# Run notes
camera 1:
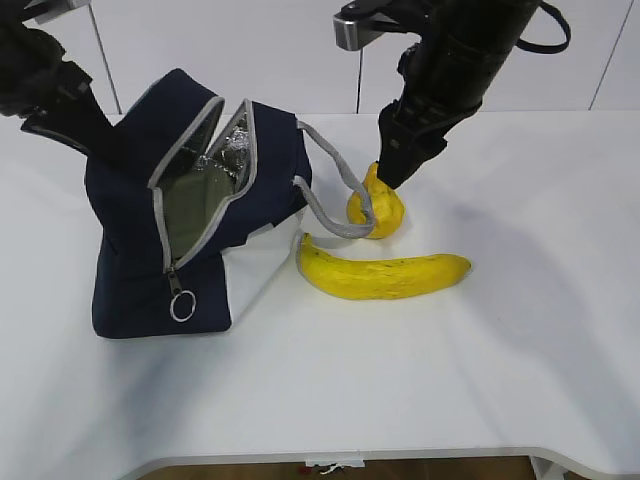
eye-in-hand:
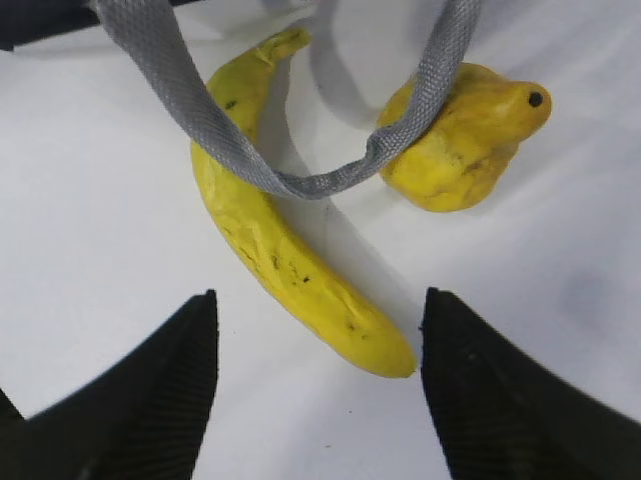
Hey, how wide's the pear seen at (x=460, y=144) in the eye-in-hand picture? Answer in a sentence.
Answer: That'd be about 3.9 cm.
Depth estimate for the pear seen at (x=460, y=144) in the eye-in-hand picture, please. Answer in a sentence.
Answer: The pear seen at (x=460, y=144) in the eye-in-hand picture sits about 21.9 cm away.
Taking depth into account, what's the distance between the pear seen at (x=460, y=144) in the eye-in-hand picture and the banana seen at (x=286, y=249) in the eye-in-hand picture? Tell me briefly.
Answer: Around 9.4 cm, point to point.
